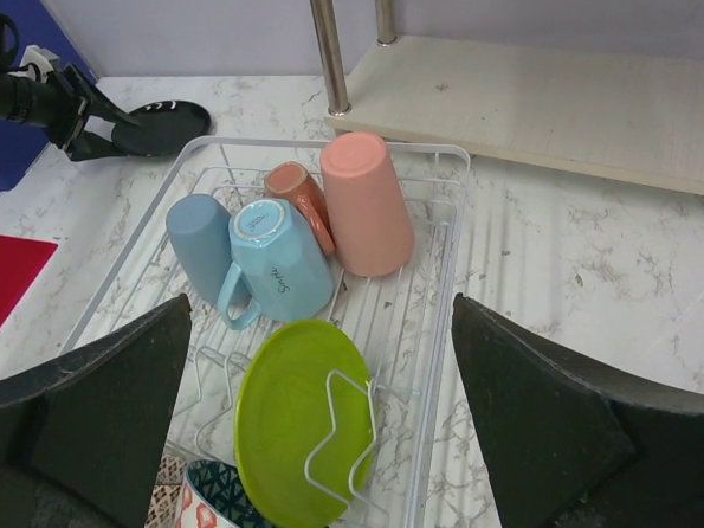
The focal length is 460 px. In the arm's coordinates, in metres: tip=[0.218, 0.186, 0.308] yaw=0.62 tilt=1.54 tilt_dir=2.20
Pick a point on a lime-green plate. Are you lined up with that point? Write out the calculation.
Lime-green plate: at (282, 410)
Where the gripper would land if lowered straight down: (397, 491)
Offset right in the picture ≈ -0.072 m
Offset up in the picture ≈ 0.039 m
Picture right, in the arm's axes = (cos(yaw), sin(yaw)) = (cos(0.62), sin(0.62)) = (0.814, 0.581)
Picture up, in the arm's axes = (-sin(yaw), cos(yaw)) = (-0.581, 0.814)
Move = offset right × picture right + offset up × picture up = -0.072 × (0.814, 0.581) + 0.039 × (-0.581, 0.814) = (-0.081, -0.010) m
New position = tip + move = (0.218, 0.186) + (-0.081, -0.010) = (0.137, 0.176) m
Length of the move = √((-0.081)² + (-0.010)²) = 0.082 m
Lined up (within 0.02 m)? 0.082 ≥ 0.02, so no
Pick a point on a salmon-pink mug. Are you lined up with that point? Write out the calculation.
Salmon-pink mug: at (370, 223)
Where the gripper would land if lowered straight down: (397, 491)
Offset right in the picture ≈ 0.004 m
Offset up in the picture ≈ 0.206 m
Picture right, in the arm's axes = (cos(yaw), sin(yaw)) = (cos(0.62), sin(0.62)) = (0.814, 0.581)
Picture up, in the arm's axes = (-sin(yaw), cos(yaw)) = (-0.581, 0.814)
Move = offset right × picture right + offset up × picture up = 0.004 × (0.814, 0.581) + 0.206 × (-0.581, 0.814) = (-0.116, 0.170) m
New position = tip + move = (0.218, 0.186) + (-0.116, 0.170) = (0.102, 0.356) m
Length of the move = √((-0.116)² + 0.170²) = 0.206 m
Lined up (within 0.02 m)? 0.206 ≥ 0.02, so no
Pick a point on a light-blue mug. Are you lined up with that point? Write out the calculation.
Light-blue mug: at (282, 264)
Where the gripper would land if lowered straight down: (397, 491)
Offset right in the picture ≈ -0.073 m
Offset up in the picture ≈ 0.159 m
Picture right, in the arm's axes = (cos(yaw), sin(yaw)) = (cos(0.62), sin(0.62)) = (0.814, 0.581)
Picture up, in the arm's axes = (-sin(yaw), cos(yaw)) = (-0.581, 0.814)
Move = offset right × picture right + offset up × picture up = -0.073 × (0.814, 0.581) + 0.159 × (-0.581, 0.814) = (-0.152, 0.087) m
New position = tip + move = (0.218, 0.186) + (-0.152, 0.087) = (0.066, 0.273) m
Length of the move = √((-0.152)² + 0.087²) = 0.175 m
Lined up (within 0.02 m)? 0.175 ≥ 0.02, so no
